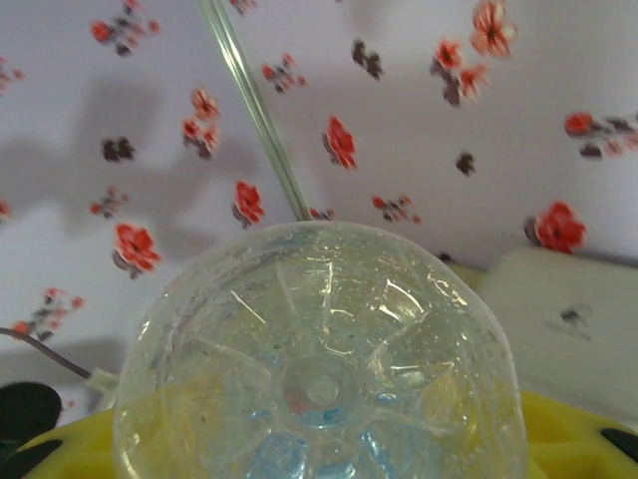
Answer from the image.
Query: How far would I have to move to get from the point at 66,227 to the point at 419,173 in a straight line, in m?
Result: 0.64 meters
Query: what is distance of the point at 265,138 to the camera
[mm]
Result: 912 millimeters
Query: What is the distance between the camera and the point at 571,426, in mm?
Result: 63 millimeters
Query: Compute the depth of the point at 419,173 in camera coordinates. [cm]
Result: 71 centimeters
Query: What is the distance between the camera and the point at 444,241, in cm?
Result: 77 centimeters
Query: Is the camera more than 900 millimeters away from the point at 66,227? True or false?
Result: False
